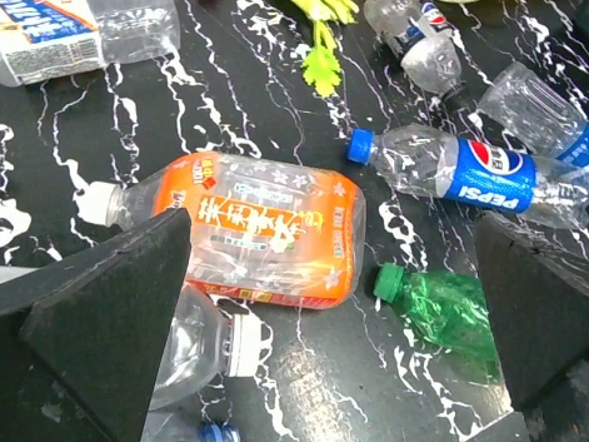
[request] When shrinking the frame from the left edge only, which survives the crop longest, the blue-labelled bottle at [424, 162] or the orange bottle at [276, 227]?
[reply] the blue-labelled bottle
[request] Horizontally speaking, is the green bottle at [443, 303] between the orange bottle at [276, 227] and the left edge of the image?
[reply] no
